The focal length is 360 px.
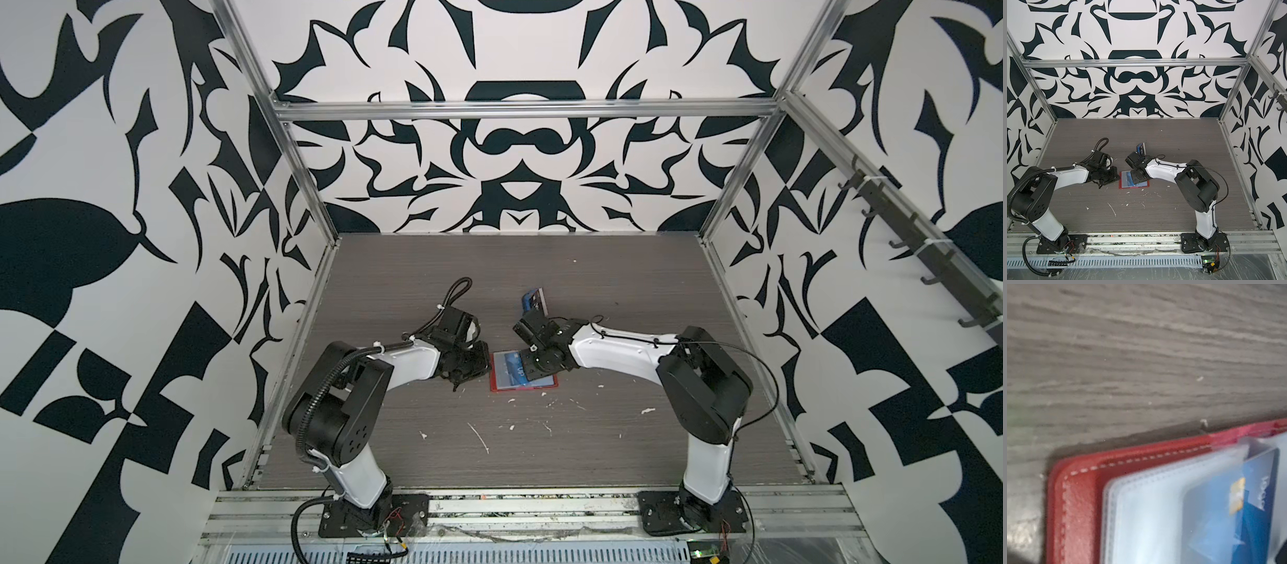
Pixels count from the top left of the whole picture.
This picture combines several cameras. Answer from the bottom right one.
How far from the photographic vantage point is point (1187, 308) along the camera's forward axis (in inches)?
4.18

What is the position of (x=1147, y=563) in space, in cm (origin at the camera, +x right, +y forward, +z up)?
(-0.1, 10.3, -3.6)

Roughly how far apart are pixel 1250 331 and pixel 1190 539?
6.7cm

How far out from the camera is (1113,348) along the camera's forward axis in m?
0.09

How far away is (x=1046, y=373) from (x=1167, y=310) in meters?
0.04

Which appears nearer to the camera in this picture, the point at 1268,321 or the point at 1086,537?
the point at 1086,537

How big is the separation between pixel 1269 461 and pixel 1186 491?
4.5 centimetres

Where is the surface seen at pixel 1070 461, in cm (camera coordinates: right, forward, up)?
(-1.9, 8.4, -0.8)

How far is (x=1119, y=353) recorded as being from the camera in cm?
9.1

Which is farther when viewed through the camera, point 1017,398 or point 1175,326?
point 1175,326

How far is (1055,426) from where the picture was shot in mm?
82

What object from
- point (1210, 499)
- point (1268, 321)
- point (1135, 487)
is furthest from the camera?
point (1268, 321)

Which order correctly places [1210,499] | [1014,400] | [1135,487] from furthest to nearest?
[1210,499] > [1135,487] > [1014,400]

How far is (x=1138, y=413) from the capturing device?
102 mm

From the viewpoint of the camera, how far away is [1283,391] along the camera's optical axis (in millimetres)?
160

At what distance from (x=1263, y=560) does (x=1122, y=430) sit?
87 millimetres

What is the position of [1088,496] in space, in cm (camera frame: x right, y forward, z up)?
(-1.5, 8.8, -1.7)

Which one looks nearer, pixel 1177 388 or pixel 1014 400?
pixel 1014 400

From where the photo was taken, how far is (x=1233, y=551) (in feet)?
0.44

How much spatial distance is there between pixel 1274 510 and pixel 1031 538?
0.332 ft

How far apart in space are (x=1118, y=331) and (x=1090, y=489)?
3.7cm

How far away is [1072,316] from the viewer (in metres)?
0.08

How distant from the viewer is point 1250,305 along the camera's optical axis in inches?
5.11
